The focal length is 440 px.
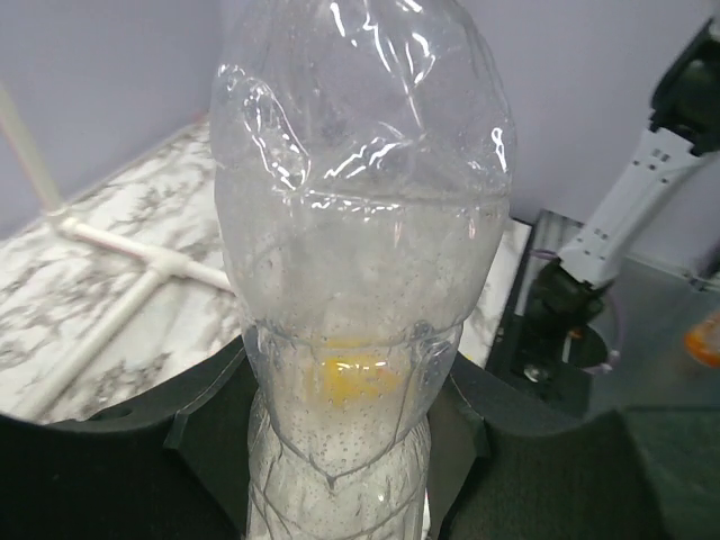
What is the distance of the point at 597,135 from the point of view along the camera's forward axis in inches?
29.68

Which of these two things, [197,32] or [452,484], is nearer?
[452,484]

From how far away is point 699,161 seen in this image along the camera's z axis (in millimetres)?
426

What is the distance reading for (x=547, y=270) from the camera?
59.5cm

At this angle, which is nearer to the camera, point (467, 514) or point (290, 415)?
point (467, 514)

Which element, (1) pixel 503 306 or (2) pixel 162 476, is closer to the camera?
(2) pixel 162 476

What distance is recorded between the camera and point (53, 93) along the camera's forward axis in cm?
64.0

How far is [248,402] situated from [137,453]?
0.176ft

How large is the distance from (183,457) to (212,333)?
1.829 ft

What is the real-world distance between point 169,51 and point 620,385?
37.28 inches

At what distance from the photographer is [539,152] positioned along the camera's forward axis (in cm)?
81.3

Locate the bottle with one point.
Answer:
[360, 282]

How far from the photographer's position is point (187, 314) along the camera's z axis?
24.12 inches

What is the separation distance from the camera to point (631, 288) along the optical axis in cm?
77.0

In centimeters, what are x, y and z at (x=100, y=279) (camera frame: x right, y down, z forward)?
(-37.9, 0.6, 63.0)

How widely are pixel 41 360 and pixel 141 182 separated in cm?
36.6

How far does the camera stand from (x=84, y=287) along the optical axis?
0.618 metres

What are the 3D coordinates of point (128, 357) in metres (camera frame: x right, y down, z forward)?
(-0.299, 0.104, 0.557)
